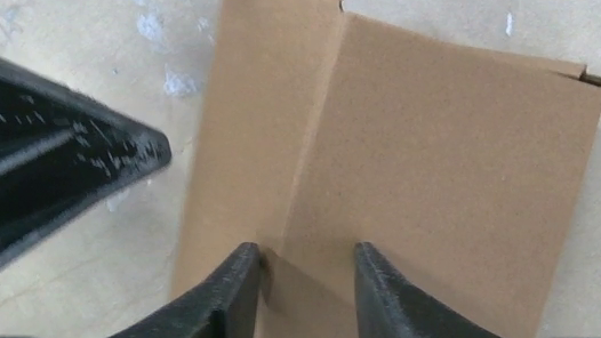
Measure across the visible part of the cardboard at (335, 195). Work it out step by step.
Actual size ≈ 12.4 cm
Opposite edges: (193, 169), (564, 237)
Apparent size = √((564 − 193)² + (237 − 169)²) = 377 px
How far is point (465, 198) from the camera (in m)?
0.151
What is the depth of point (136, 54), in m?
0.263
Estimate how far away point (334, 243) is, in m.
0.147
